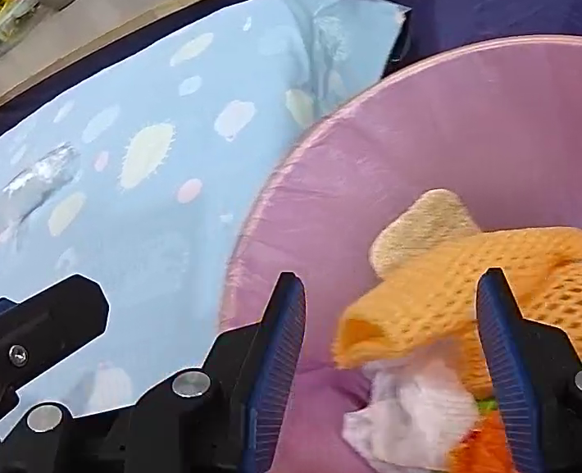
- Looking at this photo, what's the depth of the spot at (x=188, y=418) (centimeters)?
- ~7.7 cm.
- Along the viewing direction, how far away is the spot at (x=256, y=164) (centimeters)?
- ~32.8 cm.
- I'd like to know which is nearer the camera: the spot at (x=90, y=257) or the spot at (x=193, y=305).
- The spot at (x=193, y=305).
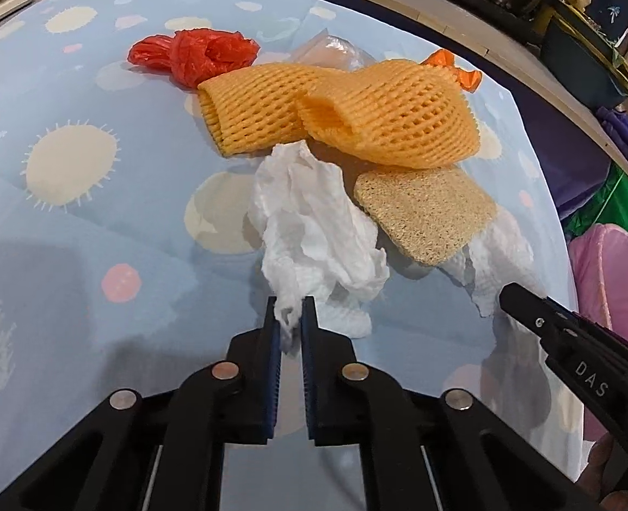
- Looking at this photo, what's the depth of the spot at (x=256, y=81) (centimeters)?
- ~18.7 cm.
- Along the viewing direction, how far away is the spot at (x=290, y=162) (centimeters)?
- ~14.0 cm.
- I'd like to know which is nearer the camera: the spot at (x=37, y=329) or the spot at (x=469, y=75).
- The spot at (x=37, y=329).
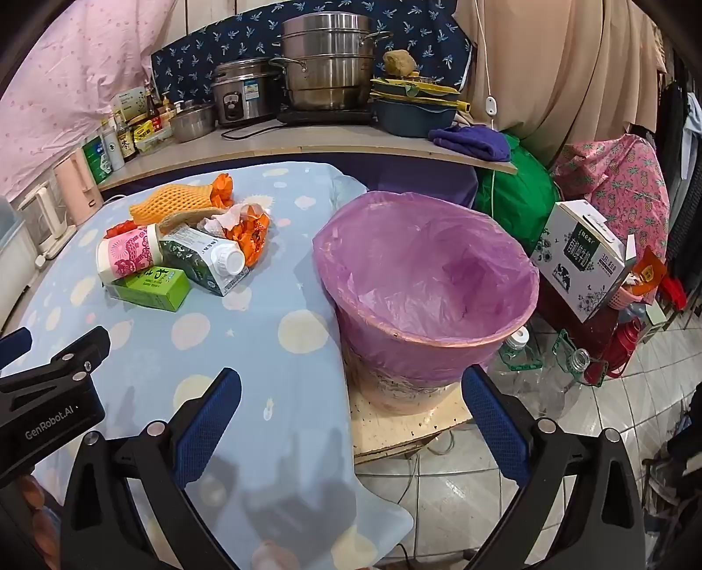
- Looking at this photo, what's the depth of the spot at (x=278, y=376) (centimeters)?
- ~22.2 cm.
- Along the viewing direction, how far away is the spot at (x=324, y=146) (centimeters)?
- ~53.0 cm.
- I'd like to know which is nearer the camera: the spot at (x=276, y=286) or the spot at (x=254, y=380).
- The spot at (x=254, y=380).
